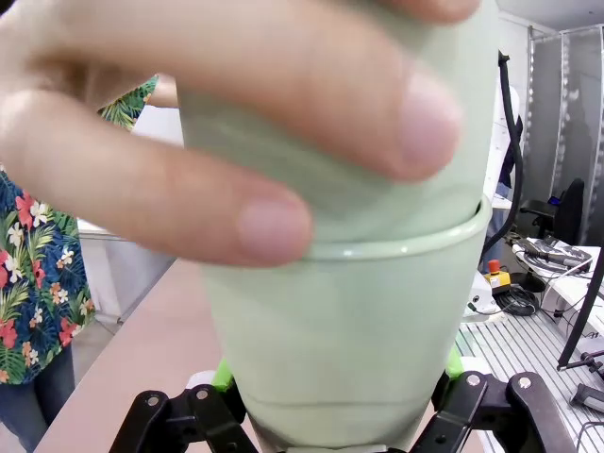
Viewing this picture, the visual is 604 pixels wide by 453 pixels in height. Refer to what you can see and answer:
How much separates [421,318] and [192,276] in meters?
0.780

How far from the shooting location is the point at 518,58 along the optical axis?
10.663 feet

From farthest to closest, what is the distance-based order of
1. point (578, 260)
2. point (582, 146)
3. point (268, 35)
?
1. point (582, 146)
2. point (578, 260)
3. point (268, 35)

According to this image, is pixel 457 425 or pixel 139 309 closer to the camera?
pixel 457 425

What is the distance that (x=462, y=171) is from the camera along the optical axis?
6.1 centimetres

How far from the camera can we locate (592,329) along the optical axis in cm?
61.6

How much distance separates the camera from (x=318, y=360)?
76 mm

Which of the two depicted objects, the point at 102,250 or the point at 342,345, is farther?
the point at 102,250

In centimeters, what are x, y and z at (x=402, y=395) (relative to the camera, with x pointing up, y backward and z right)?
(-4.3, -8.2, 2.6)

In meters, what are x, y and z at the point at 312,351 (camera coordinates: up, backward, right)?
(-0.027, -0.075, 0.002)

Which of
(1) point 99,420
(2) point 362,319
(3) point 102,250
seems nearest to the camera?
(2) point 362,319

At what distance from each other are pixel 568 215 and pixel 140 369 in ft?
10.267

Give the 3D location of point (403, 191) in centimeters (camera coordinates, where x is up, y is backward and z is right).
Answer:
(0.8, -6.1, 1.8)

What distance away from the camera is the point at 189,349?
1.770ft

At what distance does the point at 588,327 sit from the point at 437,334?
910mm

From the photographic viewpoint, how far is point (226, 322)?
7.9 cm

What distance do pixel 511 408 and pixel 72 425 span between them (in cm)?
51.3

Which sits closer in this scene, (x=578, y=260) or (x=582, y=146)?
(x=578, y=260)

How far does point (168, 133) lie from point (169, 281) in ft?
7.216

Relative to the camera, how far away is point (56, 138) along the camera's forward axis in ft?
0.156

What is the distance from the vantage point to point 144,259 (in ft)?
7.641

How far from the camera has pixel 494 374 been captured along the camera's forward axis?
657 millimetres

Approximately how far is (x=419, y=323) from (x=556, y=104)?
167.73 inches
